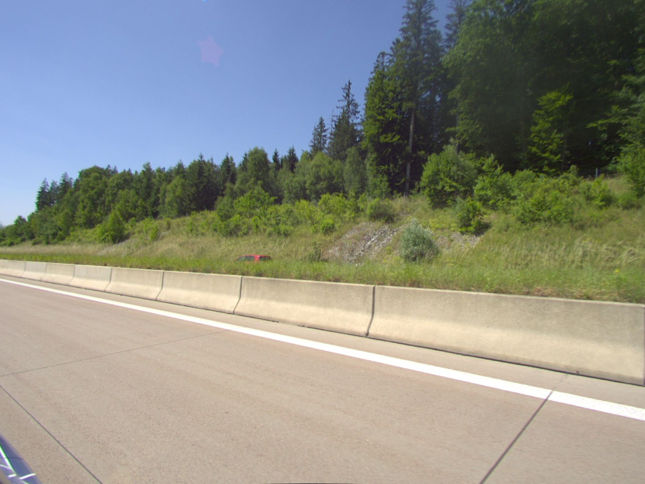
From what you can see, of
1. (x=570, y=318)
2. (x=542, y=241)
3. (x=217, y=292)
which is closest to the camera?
(x=570, y=318)

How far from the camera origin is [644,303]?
180 inches

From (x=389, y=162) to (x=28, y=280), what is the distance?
49.8 meters

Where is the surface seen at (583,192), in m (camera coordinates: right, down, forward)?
(21.99, -4.06, 34.32)

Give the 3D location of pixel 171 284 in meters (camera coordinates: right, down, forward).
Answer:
(-4.09, 1.11, 10.77)

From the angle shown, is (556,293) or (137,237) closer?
(556,293)

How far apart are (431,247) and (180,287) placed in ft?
81.4

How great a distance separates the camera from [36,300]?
38.1ft

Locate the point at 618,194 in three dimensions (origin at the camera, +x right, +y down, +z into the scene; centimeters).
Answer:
(2255, -350, 3114)

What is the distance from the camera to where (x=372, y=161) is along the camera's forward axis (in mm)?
62990

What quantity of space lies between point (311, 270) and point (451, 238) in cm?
2857

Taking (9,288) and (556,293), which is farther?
(9,288)

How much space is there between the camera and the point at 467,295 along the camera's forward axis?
5691mm

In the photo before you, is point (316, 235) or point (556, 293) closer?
point (556, 293)

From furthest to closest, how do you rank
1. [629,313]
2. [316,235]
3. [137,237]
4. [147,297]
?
[137,237], [316,235], [147,297], [629,313]

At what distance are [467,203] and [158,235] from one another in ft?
178

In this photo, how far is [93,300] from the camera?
11304 mm

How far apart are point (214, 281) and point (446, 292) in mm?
5682

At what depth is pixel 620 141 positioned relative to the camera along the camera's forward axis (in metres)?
45.4

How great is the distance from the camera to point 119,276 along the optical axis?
12.9 metres

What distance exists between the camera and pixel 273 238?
49096mm

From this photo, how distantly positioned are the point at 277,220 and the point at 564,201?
32736 millimetres

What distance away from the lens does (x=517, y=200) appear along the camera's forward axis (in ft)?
121
